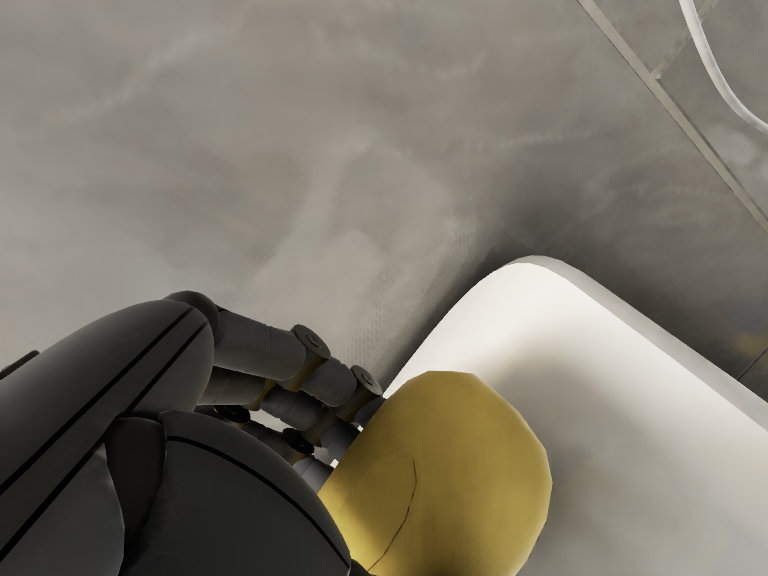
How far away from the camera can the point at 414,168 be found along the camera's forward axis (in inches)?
8.14

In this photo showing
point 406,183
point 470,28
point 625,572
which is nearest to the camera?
point 625,572

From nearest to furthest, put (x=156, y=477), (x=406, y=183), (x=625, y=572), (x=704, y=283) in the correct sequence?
(x=156, y=477), (x=625, y=572), (x=406, y=183), (x=704, y=283)

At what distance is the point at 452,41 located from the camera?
0.19 metres

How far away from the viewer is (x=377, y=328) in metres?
0.24

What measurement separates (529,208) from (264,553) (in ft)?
0.64

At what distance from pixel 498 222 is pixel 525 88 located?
0.06 metres

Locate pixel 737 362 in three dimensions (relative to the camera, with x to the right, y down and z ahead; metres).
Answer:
(0.245, 0.052, 0.385)

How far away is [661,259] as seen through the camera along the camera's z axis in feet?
0.96

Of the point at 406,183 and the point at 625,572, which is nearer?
the point at 625,572

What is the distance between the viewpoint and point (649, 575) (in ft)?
0.48

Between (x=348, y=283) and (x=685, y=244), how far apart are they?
0.623 feet

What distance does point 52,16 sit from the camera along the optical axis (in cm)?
14.2

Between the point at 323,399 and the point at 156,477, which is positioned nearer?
the point at 156,477

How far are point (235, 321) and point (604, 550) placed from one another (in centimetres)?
12.0

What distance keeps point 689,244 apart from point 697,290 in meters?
0.04

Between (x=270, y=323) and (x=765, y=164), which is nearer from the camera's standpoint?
(x=270, y=323)

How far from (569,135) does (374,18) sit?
0.321 feet

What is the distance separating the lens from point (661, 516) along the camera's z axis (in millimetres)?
148

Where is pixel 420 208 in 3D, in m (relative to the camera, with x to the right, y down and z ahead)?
(0.014, -0.031, 0.217)

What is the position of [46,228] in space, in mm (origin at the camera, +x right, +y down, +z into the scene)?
(-102, -18, 167)

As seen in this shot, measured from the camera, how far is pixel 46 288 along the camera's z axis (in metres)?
0.18

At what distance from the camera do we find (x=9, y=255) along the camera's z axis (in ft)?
0.55
